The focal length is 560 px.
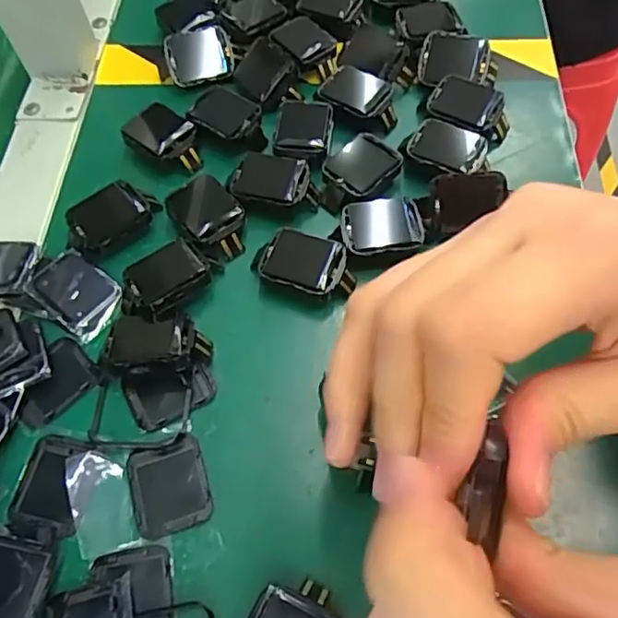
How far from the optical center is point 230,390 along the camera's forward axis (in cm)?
27.0

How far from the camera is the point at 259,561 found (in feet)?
0.766

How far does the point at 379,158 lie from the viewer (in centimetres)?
30.7

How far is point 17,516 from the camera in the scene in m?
0.242

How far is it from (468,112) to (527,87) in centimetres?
6.0

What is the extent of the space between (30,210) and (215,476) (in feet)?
0.605

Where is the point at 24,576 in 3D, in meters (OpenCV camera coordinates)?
(-0.114, 0.108, 0.226)

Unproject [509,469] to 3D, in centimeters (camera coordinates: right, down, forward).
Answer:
(4.7, 3.8, 13.2)

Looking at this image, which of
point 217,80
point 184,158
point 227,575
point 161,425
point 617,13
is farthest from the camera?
point 617,13

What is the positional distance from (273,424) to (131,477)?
0.067 m

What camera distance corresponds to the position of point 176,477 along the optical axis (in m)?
0.251

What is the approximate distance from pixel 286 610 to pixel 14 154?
0.299 metres

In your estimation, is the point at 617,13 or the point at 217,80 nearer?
the point at 217,80

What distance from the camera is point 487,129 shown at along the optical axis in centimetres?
32.3

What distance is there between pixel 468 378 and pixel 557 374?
0.106 ft

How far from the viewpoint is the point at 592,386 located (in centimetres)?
13.8

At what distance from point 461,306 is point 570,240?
0.029 m

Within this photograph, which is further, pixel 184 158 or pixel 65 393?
pixel 184 158

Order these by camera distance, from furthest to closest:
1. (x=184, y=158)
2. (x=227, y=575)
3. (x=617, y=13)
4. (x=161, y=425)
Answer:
1. (x=617, y=13)
2. (x=184, y=158)
3. (x=161, y=425)
4. (x=227, y=575)

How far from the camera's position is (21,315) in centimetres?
28.6

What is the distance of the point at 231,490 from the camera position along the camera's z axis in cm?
24.8

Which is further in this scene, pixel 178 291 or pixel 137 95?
pixel 137 95

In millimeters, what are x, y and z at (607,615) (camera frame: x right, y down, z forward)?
(62, 64, 117)
